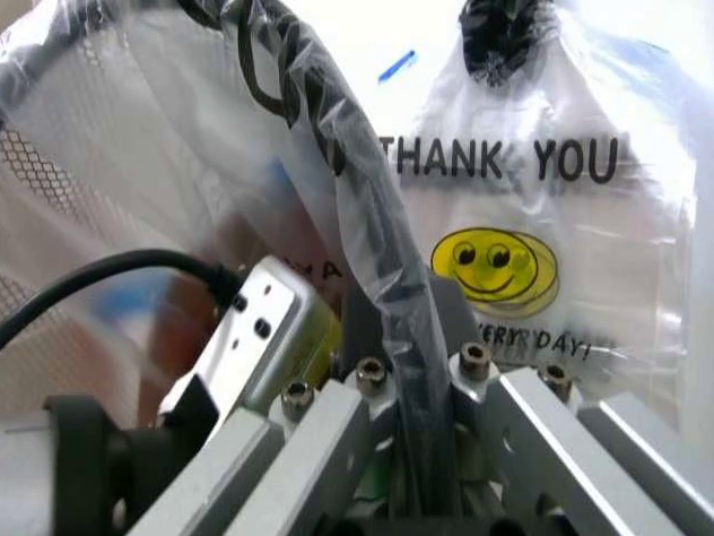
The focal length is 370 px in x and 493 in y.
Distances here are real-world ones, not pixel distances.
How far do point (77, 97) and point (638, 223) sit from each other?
393 millimetres

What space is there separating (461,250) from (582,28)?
202mm

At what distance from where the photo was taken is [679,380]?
30.6 cm

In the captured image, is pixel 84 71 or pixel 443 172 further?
pixel 443 172

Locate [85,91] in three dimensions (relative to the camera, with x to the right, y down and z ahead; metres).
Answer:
(-0.103, -0.050, 0.137)

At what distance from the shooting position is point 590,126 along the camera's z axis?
1.106 feet

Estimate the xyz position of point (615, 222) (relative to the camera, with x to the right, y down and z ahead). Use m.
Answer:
(0.232, -0.031, 0.329)

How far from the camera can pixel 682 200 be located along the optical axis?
0.29m

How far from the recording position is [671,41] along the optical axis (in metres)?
0.34

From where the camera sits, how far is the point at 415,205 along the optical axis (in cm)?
40.1

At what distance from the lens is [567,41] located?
356 mm

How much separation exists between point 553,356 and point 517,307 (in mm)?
52

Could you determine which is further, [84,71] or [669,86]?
[669,86]

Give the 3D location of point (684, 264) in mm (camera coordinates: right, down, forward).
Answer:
(266, -2, 298)

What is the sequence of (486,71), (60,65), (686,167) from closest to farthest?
(60,65) < (686,167) < (486,71)

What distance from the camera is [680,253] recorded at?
298mm

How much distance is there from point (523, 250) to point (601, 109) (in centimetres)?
11.7

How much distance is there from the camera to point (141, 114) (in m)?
0.15

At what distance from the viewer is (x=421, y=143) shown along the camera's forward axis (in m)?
0.39

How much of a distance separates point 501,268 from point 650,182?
13.5cm

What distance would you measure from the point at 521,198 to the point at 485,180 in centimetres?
3.9

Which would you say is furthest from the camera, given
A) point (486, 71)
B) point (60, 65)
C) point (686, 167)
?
point (486, 71)

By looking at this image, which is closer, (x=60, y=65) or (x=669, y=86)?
(x=60, y=65)
